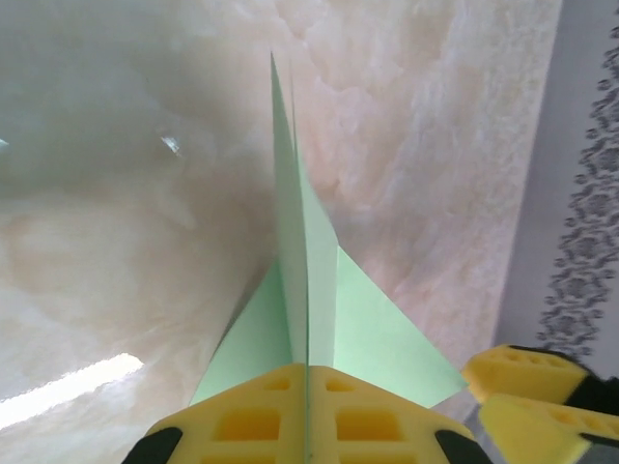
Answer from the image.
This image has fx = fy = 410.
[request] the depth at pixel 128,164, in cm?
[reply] 12
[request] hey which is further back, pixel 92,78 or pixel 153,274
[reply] pixel 153,274
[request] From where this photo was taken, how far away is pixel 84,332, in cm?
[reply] 12
